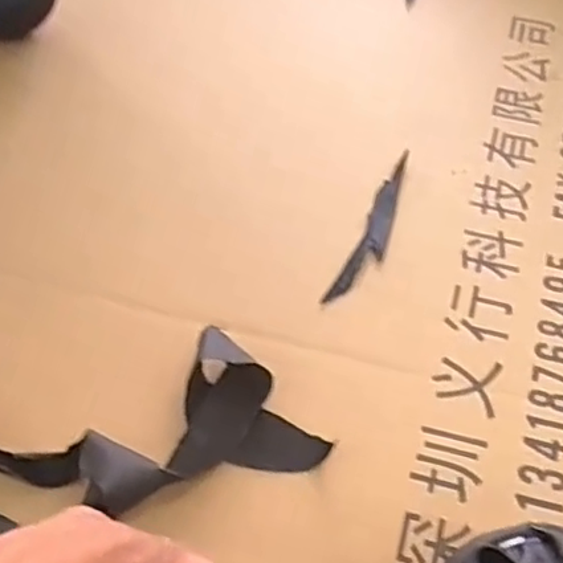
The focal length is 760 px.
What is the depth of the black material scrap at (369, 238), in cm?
37.0
